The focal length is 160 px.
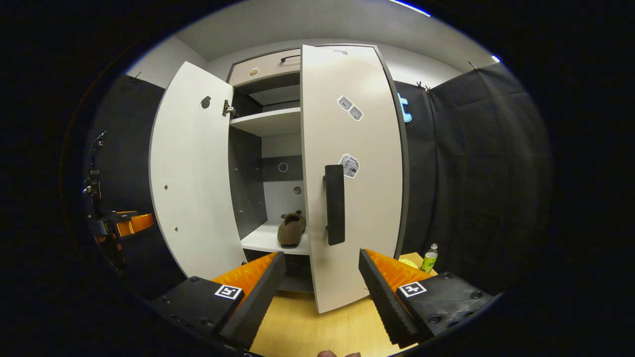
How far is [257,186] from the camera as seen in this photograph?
636mm

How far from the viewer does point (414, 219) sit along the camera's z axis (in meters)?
1.038

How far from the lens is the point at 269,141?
683 millimetres

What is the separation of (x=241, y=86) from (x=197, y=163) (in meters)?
0.316

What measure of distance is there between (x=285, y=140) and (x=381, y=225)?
0.551 m

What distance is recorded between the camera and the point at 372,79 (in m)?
0.324

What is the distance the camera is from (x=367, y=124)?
0.322 metres

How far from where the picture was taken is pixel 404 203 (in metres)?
0.371

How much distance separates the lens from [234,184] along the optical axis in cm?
44.7

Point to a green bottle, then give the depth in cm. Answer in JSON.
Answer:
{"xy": [429, 257], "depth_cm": 53.2}

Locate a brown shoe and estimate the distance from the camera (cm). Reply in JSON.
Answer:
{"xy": [291, 229], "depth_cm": 45.4}

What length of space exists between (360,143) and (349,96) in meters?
0.126

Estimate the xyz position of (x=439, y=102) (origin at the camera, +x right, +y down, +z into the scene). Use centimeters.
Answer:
(99.2, -74.0, 85.7)

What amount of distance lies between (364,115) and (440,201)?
3.637 feet

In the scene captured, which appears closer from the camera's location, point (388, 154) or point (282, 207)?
point (388, 154)

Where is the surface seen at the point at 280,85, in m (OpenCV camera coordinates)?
(-0.128, -0.375, 0.434)

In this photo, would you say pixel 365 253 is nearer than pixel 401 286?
No

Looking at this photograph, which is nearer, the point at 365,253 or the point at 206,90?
the point at 365,253

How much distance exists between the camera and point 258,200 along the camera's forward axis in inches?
25.08
